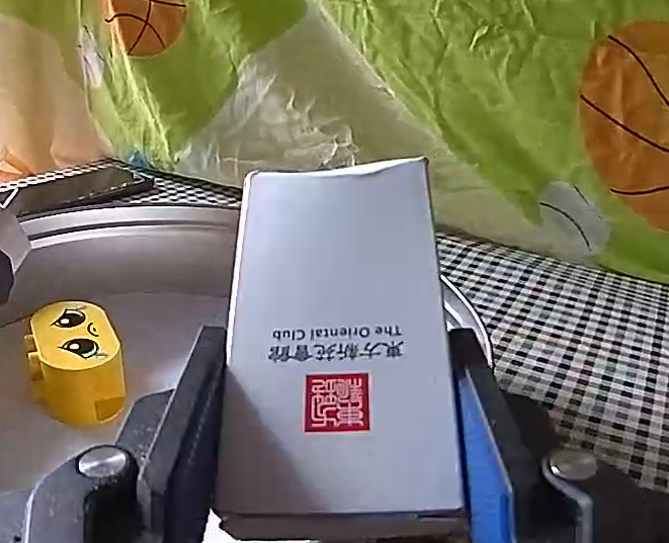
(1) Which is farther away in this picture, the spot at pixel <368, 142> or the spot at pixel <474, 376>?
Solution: the spot at pixel <368, 142>
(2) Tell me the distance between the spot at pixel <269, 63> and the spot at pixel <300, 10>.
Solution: about 5.6 cm
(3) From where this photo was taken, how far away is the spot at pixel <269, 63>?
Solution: about 54.1 cm
